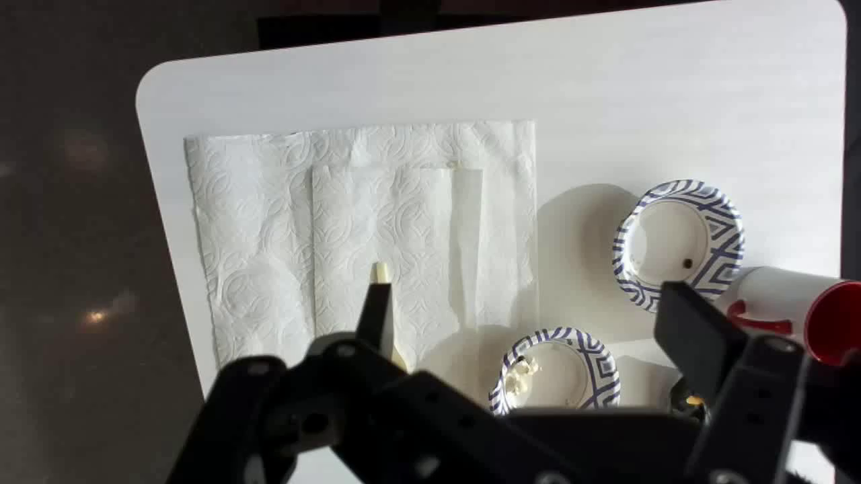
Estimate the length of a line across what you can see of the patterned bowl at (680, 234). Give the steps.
Physical size ≈ 14.5 cm
Edges: (613, 257), (742, 229)
Apparent size = √((742 − 613)² + (257 − 229)²) = 132 px
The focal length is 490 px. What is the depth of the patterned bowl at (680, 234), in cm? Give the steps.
Distance from the camera = focal length × physical size / apparent size = 490 × 14.5 / 132 = 53.8 cm
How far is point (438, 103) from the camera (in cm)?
51.5
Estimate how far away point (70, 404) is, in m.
1.307
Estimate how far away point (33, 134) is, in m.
1.196
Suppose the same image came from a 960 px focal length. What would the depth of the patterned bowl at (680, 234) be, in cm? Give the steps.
Distance from the camera = focal length × physical size / apparent size = 960 × 14.5 / 132 = 105.5 cm
